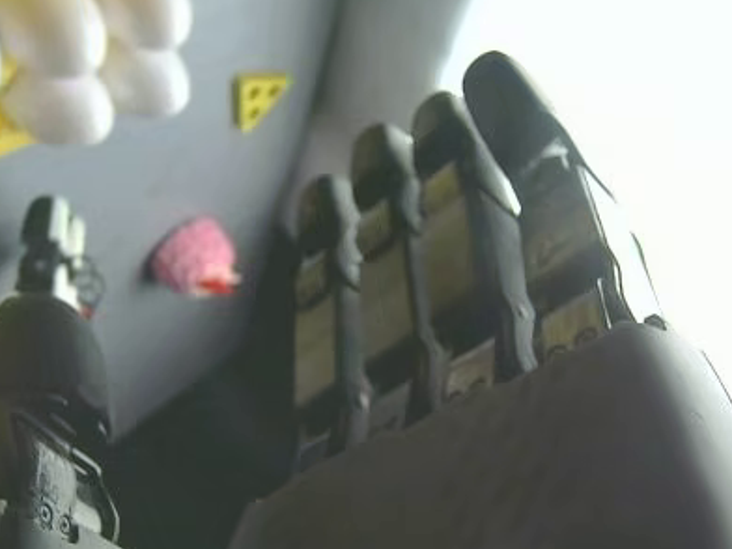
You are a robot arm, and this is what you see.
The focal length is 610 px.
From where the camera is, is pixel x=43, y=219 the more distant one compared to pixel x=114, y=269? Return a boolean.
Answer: false
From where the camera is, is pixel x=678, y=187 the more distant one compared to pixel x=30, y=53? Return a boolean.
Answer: true
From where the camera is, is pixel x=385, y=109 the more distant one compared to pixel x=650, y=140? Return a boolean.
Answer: true
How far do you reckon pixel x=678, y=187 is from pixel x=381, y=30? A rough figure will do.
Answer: 0.24 metres
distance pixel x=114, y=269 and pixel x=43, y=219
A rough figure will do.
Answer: 0.16 metres
